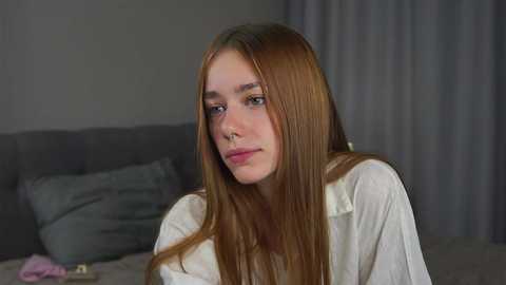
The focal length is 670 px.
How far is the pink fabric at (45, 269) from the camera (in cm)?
209.0
